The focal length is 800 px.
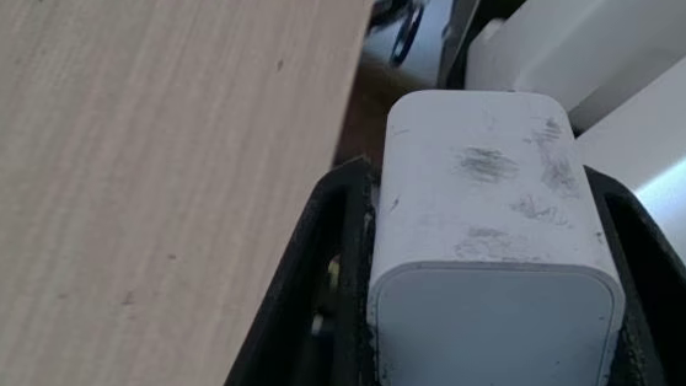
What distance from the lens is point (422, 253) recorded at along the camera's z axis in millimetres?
93

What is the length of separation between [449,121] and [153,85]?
25.7cm

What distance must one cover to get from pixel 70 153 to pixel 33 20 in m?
0.06

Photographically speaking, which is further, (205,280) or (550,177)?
(205,280)

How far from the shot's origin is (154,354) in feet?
1.02

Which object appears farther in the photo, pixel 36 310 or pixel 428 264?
pixel 36 310

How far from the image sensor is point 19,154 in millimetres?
317

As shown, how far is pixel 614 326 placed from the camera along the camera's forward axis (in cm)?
9.2

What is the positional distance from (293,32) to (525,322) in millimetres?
323

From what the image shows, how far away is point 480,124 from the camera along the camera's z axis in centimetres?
11.8

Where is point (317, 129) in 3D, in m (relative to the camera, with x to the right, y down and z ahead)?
(-0.011, -0.030, 0.384)

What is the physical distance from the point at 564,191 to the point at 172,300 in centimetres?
24.4

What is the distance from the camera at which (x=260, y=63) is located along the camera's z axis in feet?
1.26

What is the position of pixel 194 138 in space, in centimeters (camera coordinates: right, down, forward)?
(-6.4, -2.3, 35.4)

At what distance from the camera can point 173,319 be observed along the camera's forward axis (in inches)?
12.57

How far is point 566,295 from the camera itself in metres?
0.09

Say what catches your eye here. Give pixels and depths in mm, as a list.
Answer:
- adapter (491, 349): 96 mm
